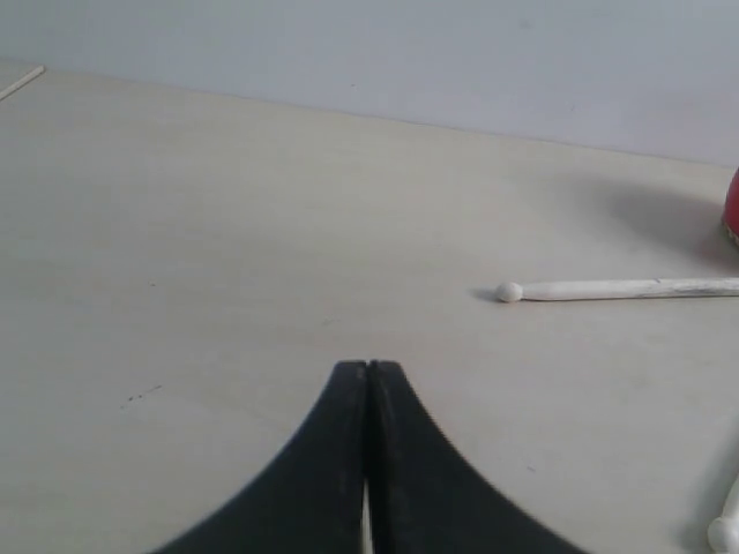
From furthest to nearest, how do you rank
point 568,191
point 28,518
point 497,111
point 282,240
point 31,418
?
point 497,111 > point 568,191 > point 282,240 > point 31,418 > point 28,518

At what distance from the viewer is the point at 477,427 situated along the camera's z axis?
1.088 ft

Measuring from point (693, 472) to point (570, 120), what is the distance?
0.439m

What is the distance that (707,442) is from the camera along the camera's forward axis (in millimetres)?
348

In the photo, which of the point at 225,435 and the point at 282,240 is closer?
the point at 225,435

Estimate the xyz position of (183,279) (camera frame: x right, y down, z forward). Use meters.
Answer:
(-0.128, 0.020, 0.394)

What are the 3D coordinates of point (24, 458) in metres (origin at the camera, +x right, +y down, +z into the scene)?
(-0.166, 0.100, 0.277)

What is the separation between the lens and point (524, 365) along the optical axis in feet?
1.240

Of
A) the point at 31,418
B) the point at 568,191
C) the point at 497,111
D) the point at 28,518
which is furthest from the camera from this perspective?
the point at 497,111

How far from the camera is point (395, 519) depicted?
2.57 inches

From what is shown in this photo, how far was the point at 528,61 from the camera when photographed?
2.046 feet

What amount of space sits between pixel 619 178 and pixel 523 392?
366 mm

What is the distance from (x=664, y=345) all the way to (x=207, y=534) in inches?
16.74

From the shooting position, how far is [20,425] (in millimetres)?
291

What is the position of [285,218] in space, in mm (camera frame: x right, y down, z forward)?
(-69, -27, 474)

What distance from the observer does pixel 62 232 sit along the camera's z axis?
0.415 metres

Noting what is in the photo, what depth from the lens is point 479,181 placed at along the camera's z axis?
1.895 feet

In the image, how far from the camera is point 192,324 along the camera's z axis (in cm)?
36.3

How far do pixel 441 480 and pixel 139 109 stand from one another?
23.78 inches

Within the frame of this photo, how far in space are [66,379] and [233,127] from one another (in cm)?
34.2

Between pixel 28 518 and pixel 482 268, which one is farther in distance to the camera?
pixel 482 268

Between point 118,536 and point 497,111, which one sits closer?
point 118,536

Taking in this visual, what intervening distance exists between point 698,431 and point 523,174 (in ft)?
1.040
